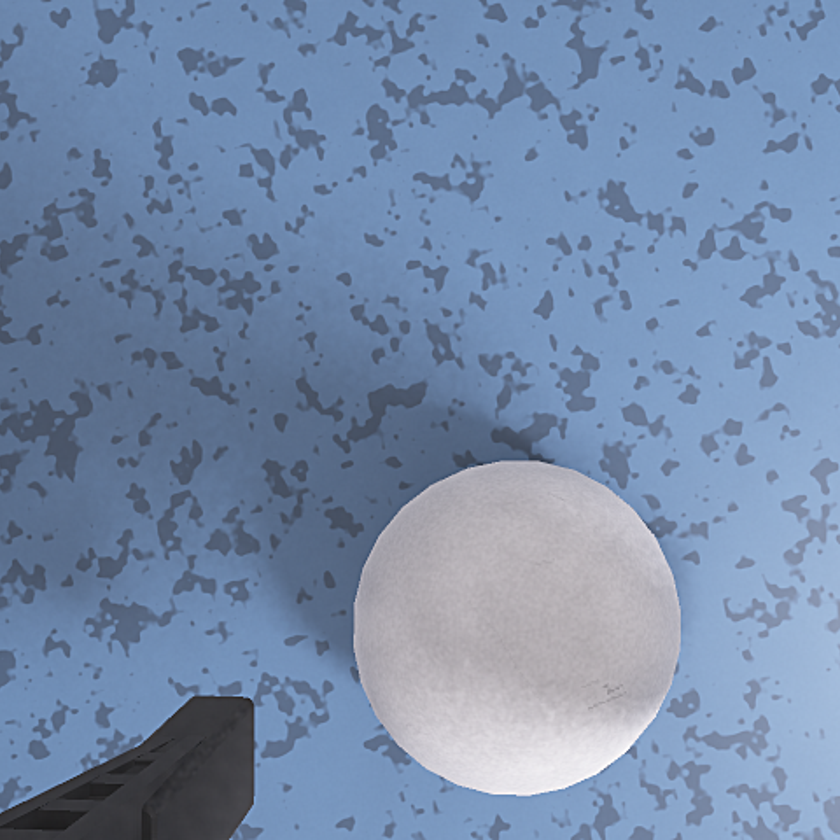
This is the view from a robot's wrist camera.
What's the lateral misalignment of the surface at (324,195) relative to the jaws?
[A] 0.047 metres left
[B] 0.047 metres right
A
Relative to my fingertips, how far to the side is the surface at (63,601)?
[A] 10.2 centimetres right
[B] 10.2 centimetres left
B
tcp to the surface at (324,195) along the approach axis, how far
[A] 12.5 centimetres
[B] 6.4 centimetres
B
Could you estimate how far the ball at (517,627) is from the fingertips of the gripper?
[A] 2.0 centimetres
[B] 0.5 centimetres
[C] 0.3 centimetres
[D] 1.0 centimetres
A
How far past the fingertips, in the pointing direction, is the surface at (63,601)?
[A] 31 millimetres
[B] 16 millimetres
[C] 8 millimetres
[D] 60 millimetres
D
